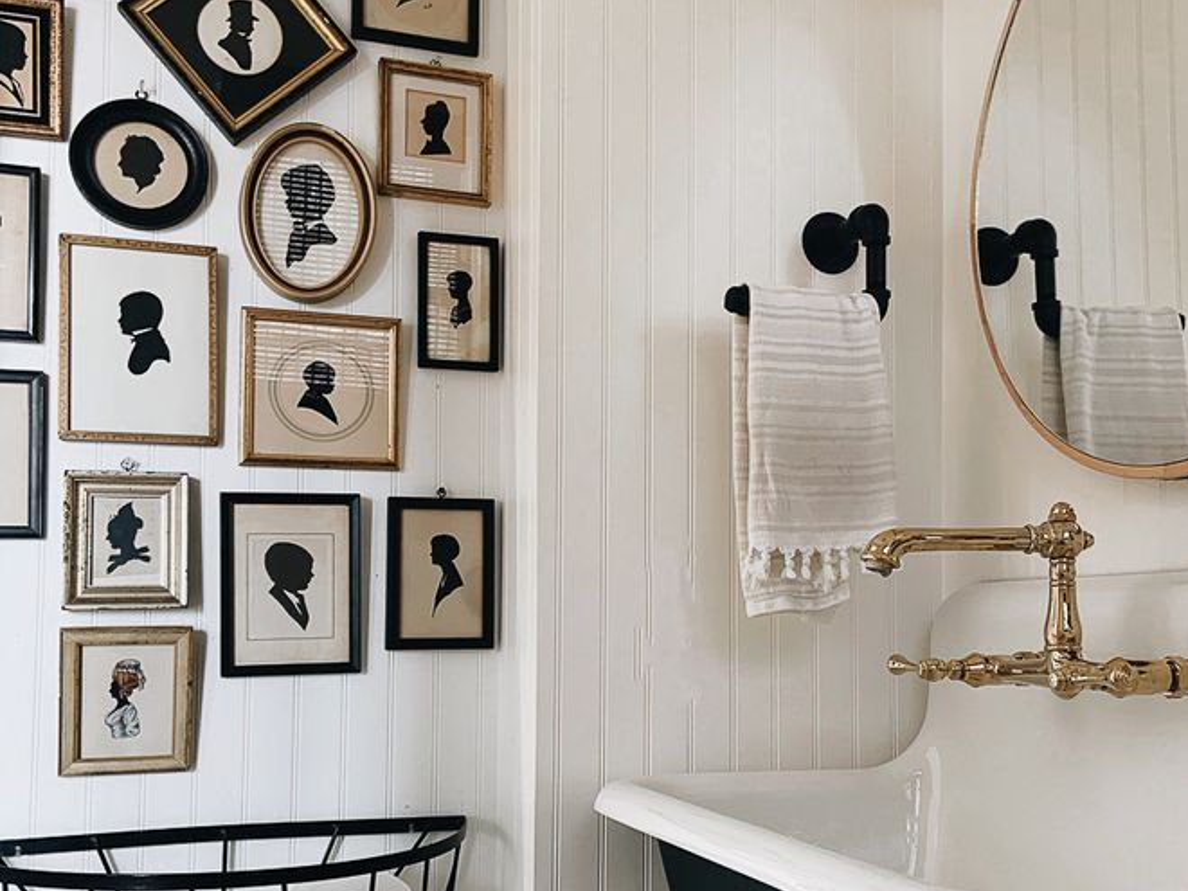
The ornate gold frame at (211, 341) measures 13 cm across.
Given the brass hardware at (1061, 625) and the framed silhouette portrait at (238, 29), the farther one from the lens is the framed silhouette portrait.
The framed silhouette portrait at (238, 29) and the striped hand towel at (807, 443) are 59 cm apart.
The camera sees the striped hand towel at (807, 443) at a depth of 158 cm.
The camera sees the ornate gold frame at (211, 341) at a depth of 162 cm.
